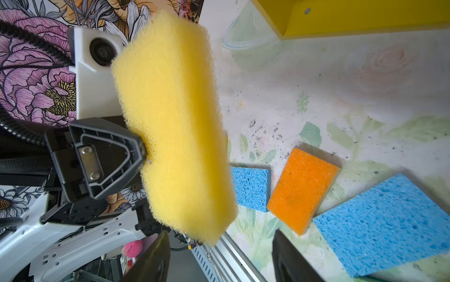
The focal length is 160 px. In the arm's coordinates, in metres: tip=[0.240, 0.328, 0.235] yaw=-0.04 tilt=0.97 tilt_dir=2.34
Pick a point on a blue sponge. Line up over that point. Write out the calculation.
Blue sponge: at (388, 228)
Where the gripper would land: (316, 199)
Error right in the picture: about 0.071 m
Error up in the picture: about -0.024 m
Picture right, in the arm's axes = (cos(yaw), sin(yaw)) = (cos(-0.04), sin(-0.04)) = (0.999, -0.040)
Picture up, in the arm's axes = (-sin(yaw), cos(yaw)) = (0.040, 0.999)
Move = error right * picture right + error up * picture up = 0.071 * (0.999, -0.040) + (-0.024) * (0.040, 0.999) = (0.070, -0.027) m
New position = tip + move = (0.240, 0.328) + (0.070, -0.027) = (0.310, 0.301) m
Distance to move = sqrt(0.070^2 + (-0.027)^2) = 0.075 m
Lined up before moving (within 0.02 m)? 0.075 >= 0.02, so no
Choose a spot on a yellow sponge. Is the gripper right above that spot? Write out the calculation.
Yellow sponge: at (163, 72)
Where the gripper would land: (316, 199)
Error right in the picture: about 0.000 m
Error up in the picture: about 0.083 m
Picture right, in the arm's axes = (cos(yaw), sin(yaw)) = (cos(-0.04), sin(-0.04)) = (0.999, -0.040)
Picture up, in the arm's axes = (-sin(yaw), cos(yaw)) = (0.040, 0.999)
Move = error right * picture right + error up * picture up = 0.000 * (0.999, -0.040) + 0.083 * (0.040, 0.999) = (0.003, 0.083) m
New position = tip + move = (0.240, 0.328) + (0.003, 0.083) = (0.243, 0.411) m
Distance to move = sqrt(0.003^2 + 0.083^2) = 0.083 m
Lined up (within 0.02 m)? 0.083 >= 0.02, so no
